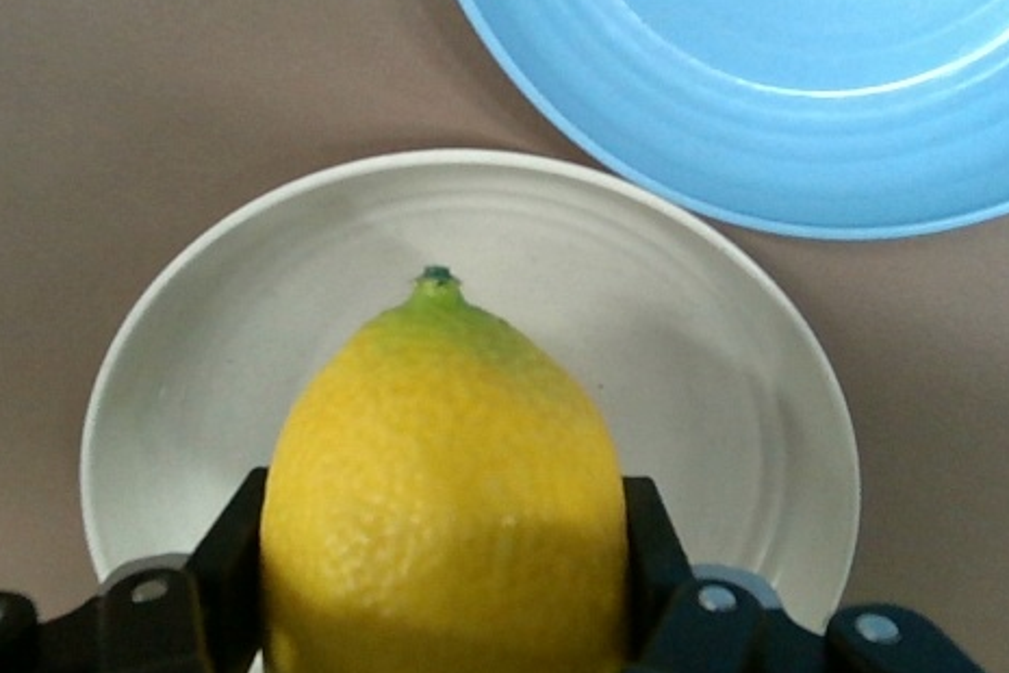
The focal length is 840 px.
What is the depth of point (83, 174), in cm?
21.2
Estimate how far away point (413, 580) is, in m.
0.105
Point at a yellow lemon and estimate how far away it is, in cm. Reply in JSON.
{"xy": [443, 511], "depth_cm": 10.8}
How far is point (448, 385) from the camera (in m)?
0.120
